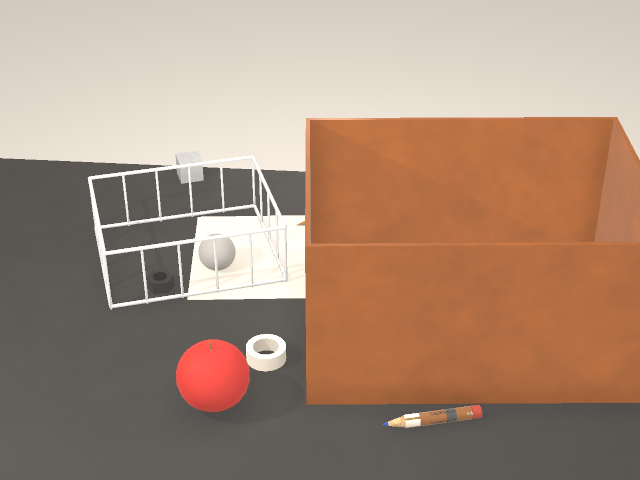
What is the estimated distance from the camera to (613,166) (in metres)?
1.405

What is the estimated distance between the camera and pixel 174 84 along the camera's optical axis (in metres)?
3.482

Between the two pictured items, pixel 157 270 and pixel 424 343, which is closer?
pixel 424 343

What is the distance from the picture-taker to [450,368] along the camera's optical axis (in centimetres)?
124.4

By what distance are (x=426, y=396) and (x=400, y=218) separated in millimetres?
301

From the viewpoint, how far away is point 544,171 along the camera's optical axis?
4.737 ft

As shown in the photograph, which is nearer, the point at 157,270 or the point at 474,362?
the point at 474,362

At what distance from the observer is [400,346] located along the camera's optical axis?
4.024 feet

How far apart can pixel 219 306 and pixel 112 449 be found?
0.284 m

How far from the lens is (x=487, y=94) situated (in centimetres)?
341.9

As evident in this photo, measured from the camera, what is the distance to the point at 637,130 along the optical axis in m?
3.213

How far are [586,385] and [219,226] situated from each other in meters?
0.596

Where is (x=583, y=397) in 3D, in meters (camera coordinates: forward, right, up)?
(1.270, 0.306, -0.183)

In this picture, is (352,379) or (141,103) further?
(141,103)

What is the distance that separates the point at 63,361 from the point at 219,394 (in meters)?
0.236

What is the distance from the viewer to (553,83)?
3487 millimetres

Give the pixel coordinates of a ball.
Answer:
[222,253]

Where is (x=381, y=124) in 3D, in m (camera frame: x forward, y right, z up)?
(1.404, 0.079, 0.148)
